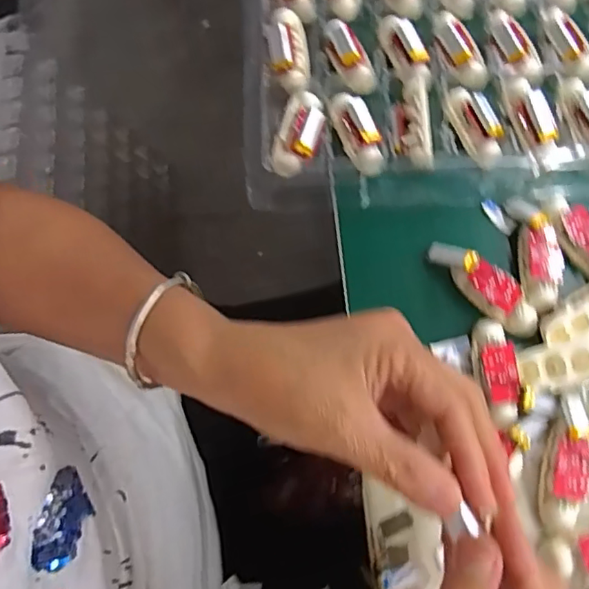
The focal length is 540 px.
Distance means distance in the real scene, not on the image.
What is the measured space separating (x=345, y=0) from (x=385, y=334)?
12.02 inches

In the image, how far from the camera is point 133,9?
54.77 inches

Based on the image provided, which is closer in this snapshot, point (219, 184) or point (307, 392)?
point (307, 392)

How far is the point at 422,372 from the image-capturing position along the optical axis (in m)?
0.236

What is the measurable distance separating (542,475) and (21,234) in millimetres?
329

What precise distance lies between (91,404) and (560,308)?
12.86 inches

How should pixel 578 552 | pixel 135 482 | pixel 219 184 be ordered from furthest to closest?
pixel 219 184
pixel 135 482
pixel 578 552

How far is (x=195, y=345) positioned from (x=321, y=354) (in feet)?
0.202

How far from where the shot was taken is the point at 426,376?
235 millimetres

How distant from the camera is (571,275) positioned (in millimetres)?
368

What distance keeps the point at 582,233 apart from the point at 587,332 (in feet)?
0.225

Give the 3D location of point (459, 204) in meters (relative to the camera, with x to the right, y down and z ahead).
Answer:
(0.122, -0.066, 0.378)

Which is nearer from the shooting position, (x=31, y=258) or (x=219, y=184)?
(x=31, y=258)

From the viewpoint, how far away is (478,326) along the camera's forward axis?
1.131ft

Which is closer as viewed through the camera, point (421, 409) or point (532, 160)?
point (421, 409)

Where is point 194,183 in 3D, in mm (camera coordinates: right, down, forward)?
(-211, -246, 1193)

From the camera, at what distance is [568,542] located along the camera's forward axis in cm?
30.5

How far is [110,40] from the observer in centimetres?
140.3

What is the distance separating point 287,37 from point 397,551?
1.150ft

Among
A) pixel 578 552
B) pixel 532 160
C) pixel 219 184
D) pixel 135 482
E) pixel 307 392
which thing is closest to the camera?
pixel 307 392

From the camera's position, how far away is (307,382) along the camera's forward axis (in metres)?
0.235

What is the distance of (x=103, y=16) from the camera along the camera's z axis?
4.616 ft

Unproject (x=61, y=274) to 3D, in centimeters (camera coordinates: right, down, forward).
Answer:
(-12.3, -1.2, 30.8)
